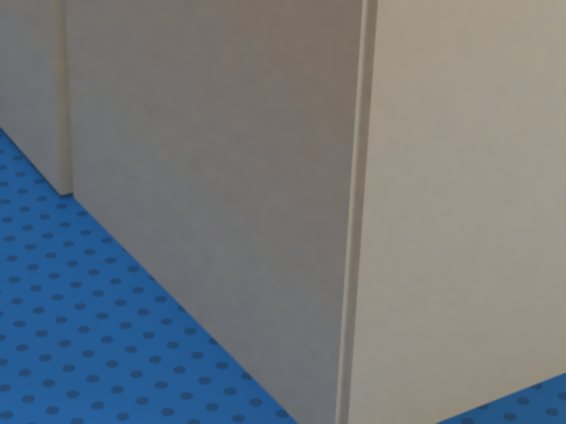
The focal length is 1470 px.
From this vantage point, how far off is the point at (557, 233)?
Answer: The depth is 76.6cm.
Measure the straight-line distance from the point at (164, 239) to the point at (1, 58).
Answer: They're about 23.2cm apart.
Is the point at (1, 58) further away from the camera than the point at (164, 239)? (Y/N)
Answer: Y.
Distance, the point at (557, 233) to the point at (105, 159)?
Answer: I get 29.8cm.
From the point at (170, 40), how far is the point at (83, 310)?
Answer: 17.5cm or so.
